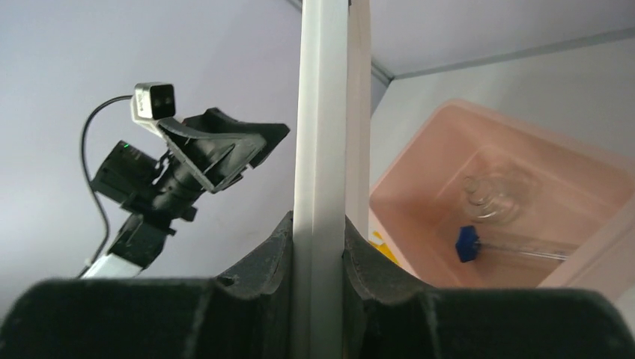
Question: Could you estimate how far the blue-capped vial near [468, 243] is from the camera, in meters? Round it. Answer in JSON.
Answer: {"result_m": 0.45}

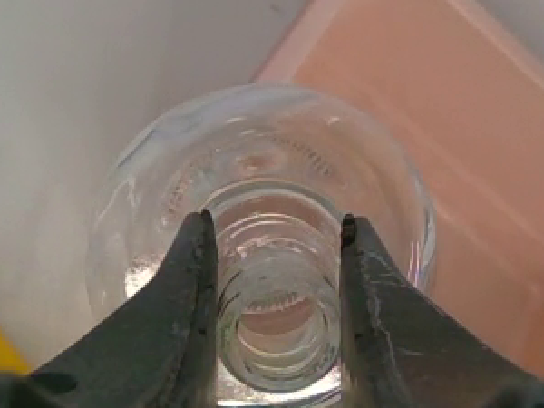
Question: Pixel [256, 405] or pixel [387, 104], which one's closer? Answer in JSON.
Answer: {"result": "pixel [256, 405]"}

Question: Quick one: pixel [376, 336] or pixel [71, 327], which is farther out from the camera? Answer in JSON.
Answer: {"result": "pixel [71, 327]"}

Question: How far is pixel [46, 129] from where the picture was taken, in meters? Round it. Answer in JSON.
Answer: {"result_m": 0.42}

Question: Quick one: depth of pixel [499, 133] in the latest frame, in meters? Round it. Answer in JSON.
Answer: {"result_m": 0.42}

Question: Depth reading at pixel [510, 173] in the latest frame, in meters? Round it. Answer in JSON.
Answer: {"result_m": 0.45}

